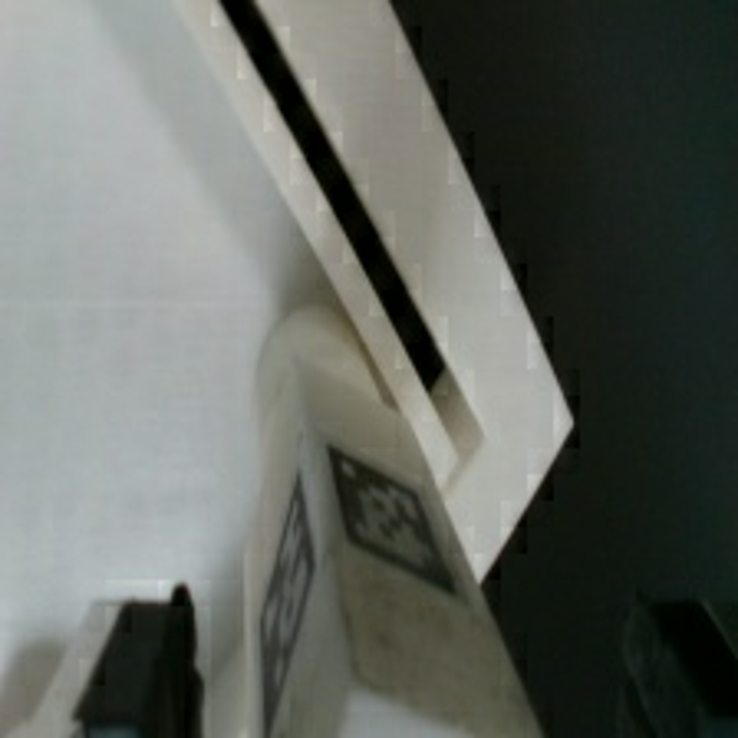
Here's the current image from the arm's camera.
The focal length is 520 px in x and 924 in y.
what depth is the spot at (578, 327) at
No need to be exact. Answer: The depth is 7 inches.
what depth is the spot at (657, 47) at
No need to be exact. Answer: The depth is 6 inches.
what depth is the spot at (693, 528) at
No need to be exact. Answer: The depth is 8 inches.
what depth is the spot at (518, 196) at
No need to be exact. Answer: The depth is 6 inches.
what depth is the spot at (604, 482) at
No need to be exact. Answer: The depth is 7 inches.
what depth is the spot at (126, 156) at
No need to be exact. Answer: The depth is 5 inches.
